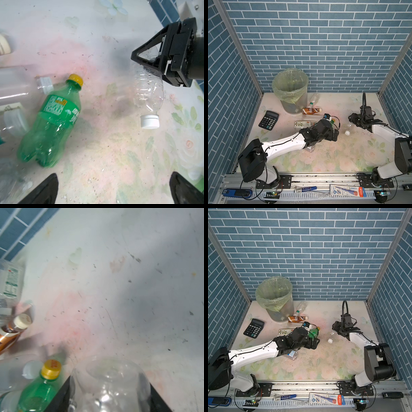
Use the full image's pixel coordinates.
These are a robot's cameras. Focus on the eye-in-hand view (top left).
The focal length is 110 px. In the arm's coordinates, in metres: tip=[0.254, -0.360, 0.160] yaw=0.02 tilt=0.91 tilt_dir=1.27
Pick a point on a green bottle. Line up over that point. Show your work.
Green bottle: pixel (53, 123)
Spot straight below the gripper: (82, 167)
Gap right in the image: about -0.059 m
Gap up in the image: about 0.061 m
Image right, in the arm's axes = (cos(yaw), sin(yaw)) = (cos(0.02), sin(0.02)) = (1.000, 0.020)
Image up, in the arm's axes = (-sin(yaw), cos(yaw)) = (-0.020, 1.000)
Move = gap right * image right + gap up * image up = -0.059 * (1.000, 0.020) + 0.061 * (-0.020, 1.000) = (-0.060, 0.060) m
Goal = tip + move = (0.254, -0.360) + (-0.060, 0.060) = (0.194, -0.300) m
Length of the move = sqrt((-0.060)^2 + 0.060^2) = 0.085 m
Lined up already (within 0.02 m)? 0.085 >= 0.02, so no
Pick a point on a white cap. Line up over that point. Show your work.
White cap: pixel (149, 121)
Spot straight below the gripper: (82, 167)
Gap right in the image: about 0.092 m
Gap up in the image: about 0.070 m
Image right, in the arm's axes = (cos(yaw), sin(yaw)) = (cos(0.02), sin(0.02)) = (1.000, 0.020)
Image up, in the arm's axes = (-sin(yaw), cos(yaw)) = (-0.020, 1.000)
Move = gap right * image right + gap up * image up = 0.092 * (1.000, 0.020) + 0.070 * (-0.020, 1.000) = (0.091, 0.072) m
Goal = tip + move = (0.254, -0.360) + (0.091, 0.072) = (0.345, -0.288) m
Length of the move = sqrt(0.091^2 + 0.072^2) = 0.116 m
Lined up already (within 0.02 m)? 0.116 >= 0.02, so no
